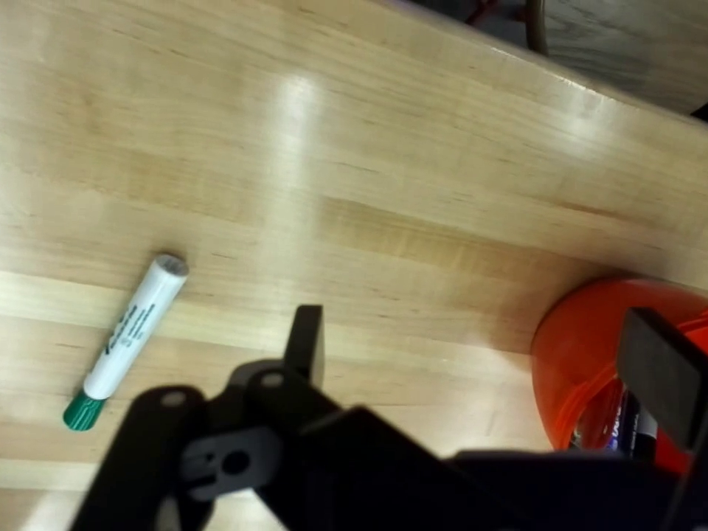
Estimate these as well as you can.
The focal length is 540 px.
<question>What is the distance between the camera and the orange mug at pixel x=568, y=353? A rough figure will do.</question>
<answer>31 cm</answer>
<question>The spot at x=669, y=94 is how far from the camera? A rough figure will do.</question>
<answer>66 cm</answer>
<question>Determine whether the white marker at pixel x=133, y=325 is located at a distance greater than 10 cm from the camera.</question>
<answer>yes</answer>
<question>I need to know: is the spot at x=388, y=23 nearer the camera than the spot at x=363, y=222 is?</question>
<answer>yes</answer>
